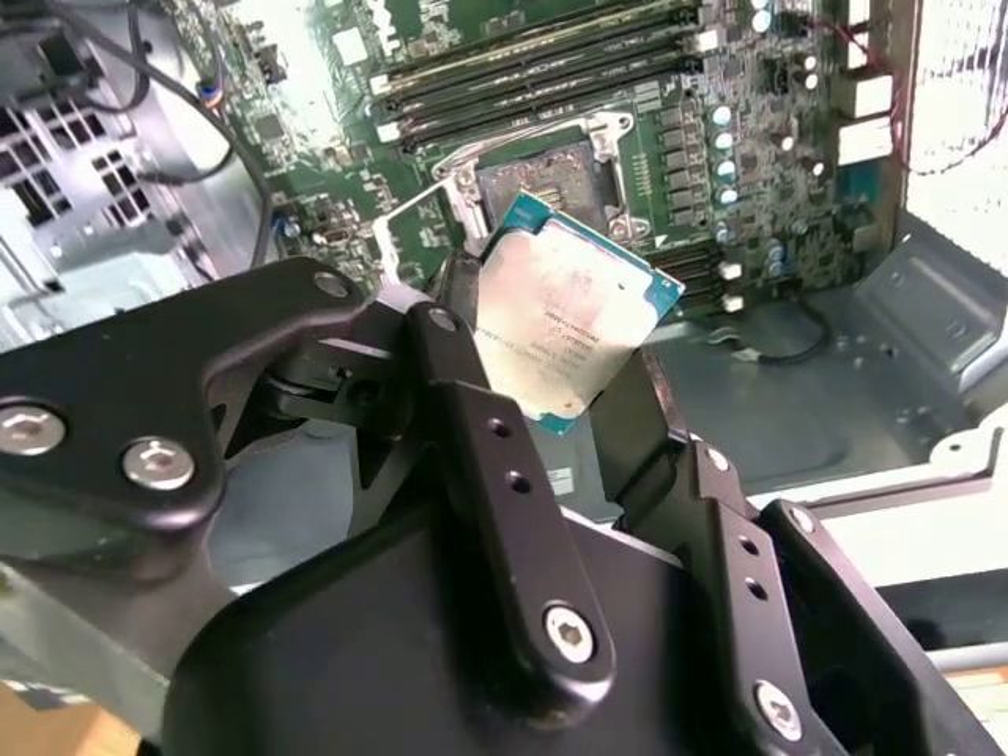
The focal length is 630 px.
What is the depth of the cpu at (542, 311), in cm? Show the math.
Physical size ≈ 4.3 cm
Endpoints: (478, 273), (624, 361)
Apparent size = √((624 - 478)² + (361 - 273)²) = 170 px
Distance = focal length · physical size / apparent size = 630 · 4.3 / 170 = 15.9 cm
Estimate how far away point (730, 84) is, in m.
0.29
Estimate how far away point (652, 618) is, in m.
0.08
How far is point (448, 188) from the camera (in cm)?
31.5
